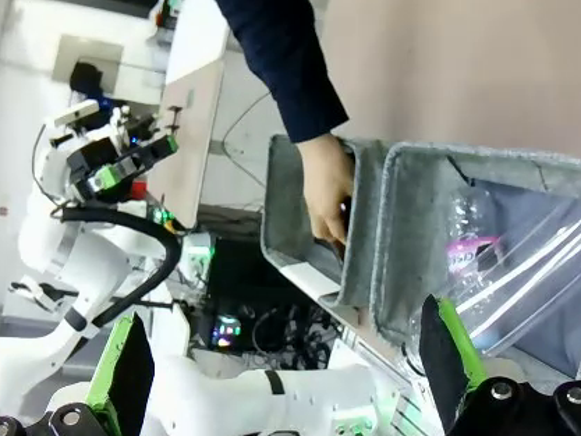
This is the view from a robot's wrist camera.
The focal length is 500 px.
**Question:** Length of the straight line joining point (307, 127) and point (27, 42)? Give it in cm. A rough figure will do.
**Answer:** 515

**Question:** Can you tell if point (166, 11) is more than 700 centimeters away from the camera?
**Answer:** No.

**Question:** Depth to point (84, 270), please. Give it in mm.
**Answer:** 742

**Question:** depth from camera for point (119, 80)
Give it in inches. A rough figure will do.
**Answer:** 194

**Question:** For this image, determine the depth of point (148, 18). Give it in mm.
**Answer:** 4982

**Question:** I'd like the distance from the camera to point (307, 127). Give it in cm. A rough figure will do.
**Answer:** 58

